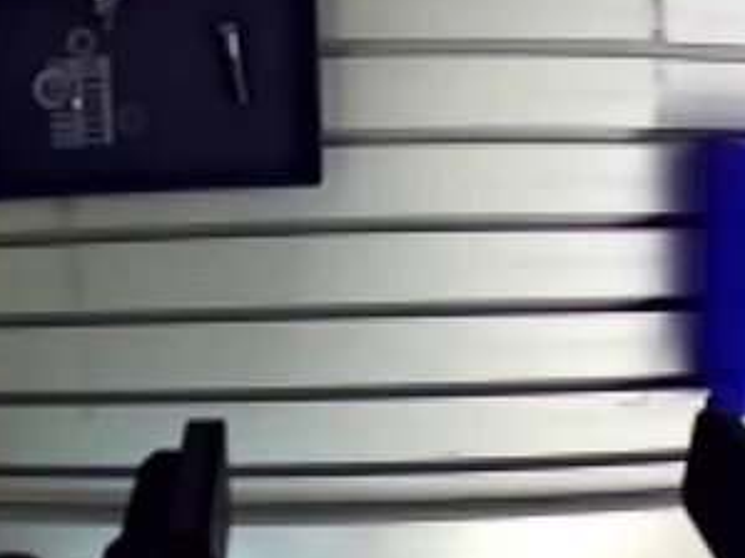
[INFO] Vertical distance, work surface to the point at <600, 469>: 0.0 in
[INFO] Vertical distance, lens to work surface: 20.9 in
